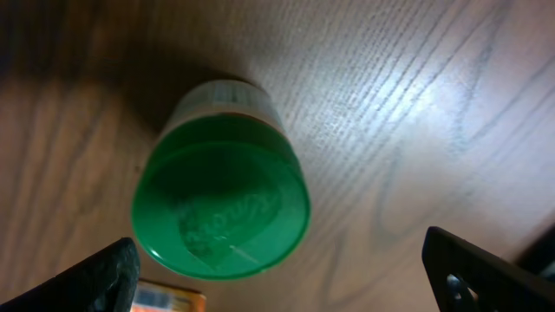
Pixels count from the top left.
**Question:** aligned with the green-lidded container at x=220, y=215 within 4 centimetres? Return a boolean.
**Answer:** True

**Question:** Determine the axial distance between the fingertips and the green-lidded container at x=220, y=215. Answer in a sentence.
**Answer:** In the pointing direction, the distance still to close between the jaws and the green-lidded container at x=220, y=215 is 0.2 inches.

